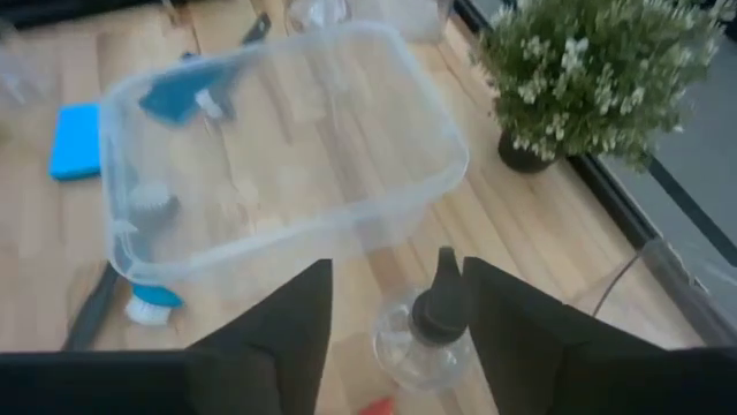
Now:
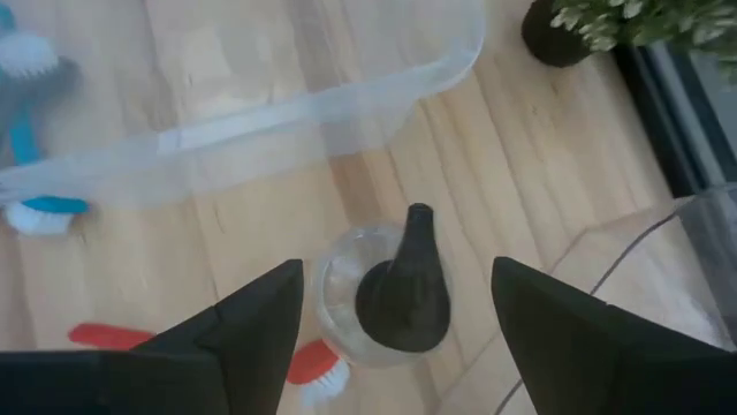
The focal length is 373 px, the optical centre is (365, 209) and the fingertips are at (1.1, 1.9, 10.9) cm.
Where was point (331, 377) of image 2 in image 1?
out of view
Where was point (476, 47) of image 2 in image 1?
[466, 162]
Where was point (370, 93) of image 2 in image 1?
[391, 200]
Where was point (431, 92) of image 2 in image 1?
[437, 195]
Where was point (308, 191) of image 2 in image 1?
[351, 279]
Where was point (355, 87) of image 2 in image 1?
[380, 197]
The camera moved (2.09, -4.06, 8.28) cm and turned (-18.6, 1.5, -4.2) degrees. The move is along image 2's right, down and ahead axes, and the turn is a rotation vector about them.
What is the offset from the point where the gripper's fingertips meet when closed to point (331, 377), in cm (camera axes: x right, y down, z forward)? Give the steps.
In image 1: out of view, so can't triangulate
Estimated depth ≈ 25.4 cm
Right of the camera = (x − centre x) × depth ÷ focal length = (331 − 365) × 25.4 ÷ 373 = -2.3 cm
Down from the camera = (y − centre y) × depth ÷ focal length = (377 − 209) × 25.4 ÷ 373 = 11.4 cm
From the fingertips = (right, down, depth) − fingertips = (-2.3, 11.4, 25.4) − (1.1, 1.9, 10.9) = (-3.4, 9.5, 14.5) cm
Is that point where the fingertips would close? no
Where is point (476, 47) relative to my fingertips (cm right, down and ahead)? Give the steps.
In image 1: (466, 162)
Lens distortion: small
Corrected for the turn = (466, 162) rotated by (18.6, -1.5, 4.2) degrees = (473, 38)
Shift in y = 38 − 47 = -9 px, too small to triangulate
Estimated depth ≈ 16.2 cm
Right of the camera = (x − centre x) × depth ÷ focal length = (476 − 365) × 16.2 ÷ 373 = 4.8 cm
Down from the camera = (y − centre y) × depth ÷ focal length = (47 − 209) × 16.2 ÷ 373 = -7.0 cm
From the fingertips = (right, down, depth) − fingertips = (4.8, -7.0, 16.2) − (1.1, 1.9, 10.9) = (3.7, -8.9, 5.3) cm
Is that point where the fingertips would close? no
